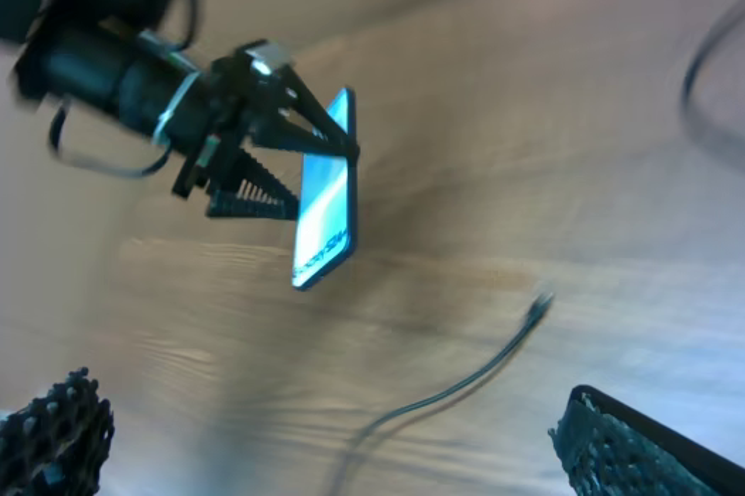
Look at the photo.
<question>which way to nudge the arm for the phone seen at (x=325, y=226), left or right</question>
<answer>Left.</answer>
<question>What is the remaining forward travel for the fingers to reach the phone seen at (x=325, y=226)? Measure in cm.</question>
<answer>Around 21.8 centimetres.</answer>
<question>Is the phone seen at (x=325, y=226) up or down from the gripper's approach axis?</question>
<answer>Down.</answer>
